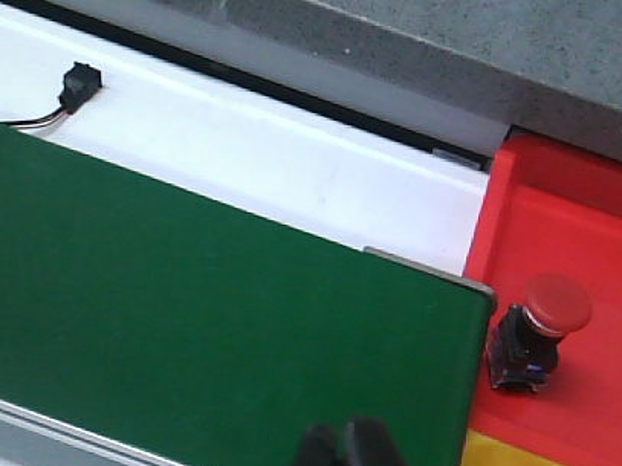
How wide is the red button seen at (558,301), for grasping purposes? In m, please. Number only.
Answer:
0.036
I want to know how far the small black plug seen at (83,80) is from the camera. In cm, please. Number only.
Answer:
53.9
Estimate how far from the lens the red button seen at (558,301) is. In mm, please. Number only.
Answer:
412
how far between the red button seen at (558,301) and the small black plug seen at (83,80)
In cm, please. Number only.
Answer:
36.2
